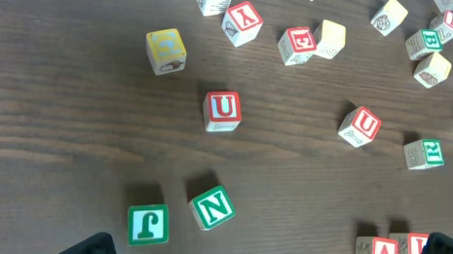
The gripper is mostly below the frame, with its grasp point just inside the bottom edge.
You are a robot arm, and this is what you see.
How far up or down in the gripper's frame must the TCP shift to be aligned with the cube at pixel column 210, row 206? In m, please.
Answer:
It's 0.098 m down.
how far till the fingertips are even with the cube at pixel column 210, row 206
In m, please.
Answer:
About 0.146 m.
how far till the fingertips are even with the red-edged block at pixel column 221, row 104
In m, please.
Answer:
About 0.212 m.
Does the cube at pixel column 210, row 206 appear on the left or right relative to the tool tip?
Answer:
Left, that's it.
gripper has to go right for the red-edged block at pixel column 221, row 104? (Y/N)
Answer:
N
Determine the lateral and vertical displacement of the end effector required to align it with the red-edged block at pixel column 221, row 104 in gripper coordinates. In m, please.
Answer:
It's 0.042 m left and 0.030 m down.
